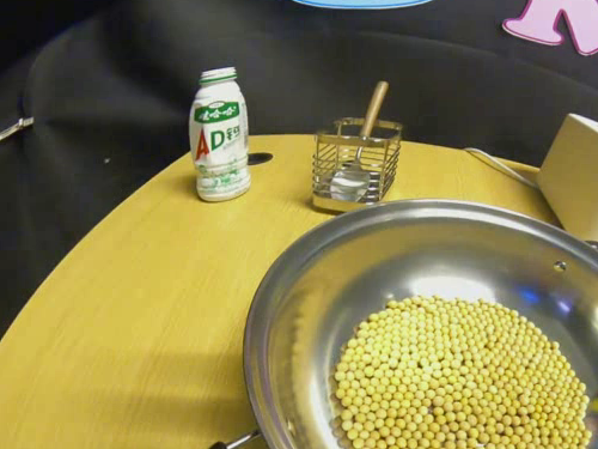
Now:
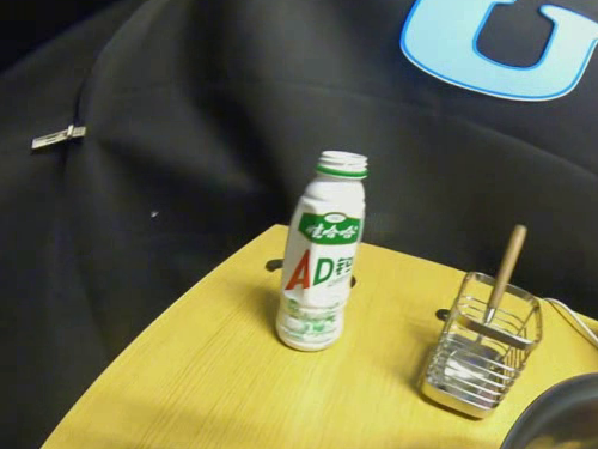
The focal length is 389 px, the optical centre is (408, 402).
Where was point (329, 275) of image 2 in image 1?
[222, 141]
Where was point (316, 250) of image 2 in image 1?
[207, 128]
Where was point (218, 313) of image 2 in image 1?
[153, 198]
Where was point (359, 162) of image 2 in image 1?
[233, 69]
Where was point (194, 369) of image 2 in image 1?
[135, 233]
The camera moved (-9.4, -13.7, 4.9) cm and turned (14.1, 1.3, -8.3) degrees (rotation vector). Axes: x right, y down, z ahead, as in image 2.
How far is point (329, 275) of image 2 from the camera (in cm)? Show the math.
Same point in image 1: (222, 141)
Lens distortion: too large to triangulate
Depth by eye ≈ 29.0 cm
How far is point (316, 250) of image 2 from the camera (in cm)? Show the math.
Same point in image 1: (207, 128)
Lens distortion: too large to triangulate
Depth by eye ≈ 26.7 cm
